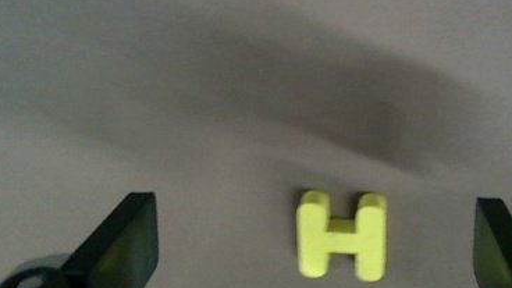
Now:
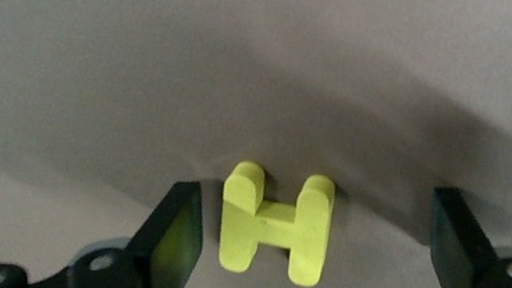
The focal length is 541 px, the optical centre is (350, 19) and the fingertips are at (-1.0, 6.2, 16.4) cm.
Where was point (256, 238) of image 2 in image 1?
[328, 249]
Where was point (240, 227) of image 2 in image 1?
[314, 242]
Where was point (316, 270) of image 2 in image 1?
[379, 268]
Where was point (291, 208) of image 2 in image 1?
[352, 221]
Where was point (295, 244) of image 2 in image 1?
[359, 250]
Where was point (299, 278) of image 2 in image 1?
[367, 276]
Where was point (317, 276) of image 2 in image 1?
[381, 272]
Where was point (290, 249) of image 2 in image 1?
[355, 254]
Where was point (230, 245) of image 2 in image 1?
[308, 257]
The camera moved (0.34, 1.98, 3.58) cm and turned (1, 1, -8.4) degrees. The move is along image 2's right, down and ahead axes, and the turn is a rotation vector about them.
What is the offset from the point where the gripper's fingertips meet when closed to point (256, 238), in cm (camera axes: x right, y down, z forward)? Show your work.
Match in image 1: (328, 249)
Lens distortion: small
Corrected for the turn = (328, 249) rotated by (-1, -1, 8.4) degrees = (284, 254)
Disparity in x = 284 − 256 = 28 px
Pixels from centre = 284 − 350 = -66 px
Depth = (focal length × move right − pixels from centre × move ahead) / disparity = (541 × 0.34 − (-66) × 3.58) / 28 = (183.94 − (-236.28)) / 28 = 420.22 / 28 = 15.0 cm
Right of the camera = (x − centre x) × depth / focal length = (256 − 350) × 15.0 / 541 = -2.6 cm
Down from the camera = (y − centre y) × depth / focal length = (238 − 19) × 15.0 / 541 = 6.1 cm
Offset = (right, down, depth) − fingertips = (-2.6, 6.1, 15.0) − (-1.0, 6.2, 16.4) = (-1.6, -0.1, -1.4) cm
Would closing now pinch that exact spot? yes
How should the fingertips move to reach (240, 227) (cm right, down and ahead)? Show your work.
Match in image 1: (314, 242)
Lens distortion: small
Corrected for the turn = (314, 242) rotated by (-1, -1, 8.4) degrees = (271, 245)
Disparity in x = 271 − 240 = 31 px
Pixels from centre = 271 − 350 = -79 px
Depth = (focal length × move right − pixels from centre × move ahead) / disparity = (541 × 0.34 − (-79) × 3.58) / 31 = (183.94 − (-282.82)) / 31 = 466.76 / 31 = 15.1 cm
Right of the camera = (x − centre x) × depth / focal length = (240 − 350) × 15.1 / 541 = -3.1 cm
Down from the camera = (y − centre y) × depth / focal length = (227 − 19) × 15.1 / 541 = 5.8 cm
Offset = (right, down, depth) − fingertips = (-3.1, 5.8, 15.1) − (-1.0, 6.2, 16.4) = (-2.1, -0.4, -1.3) cm
Would closing now pinch that exact spot? maybe
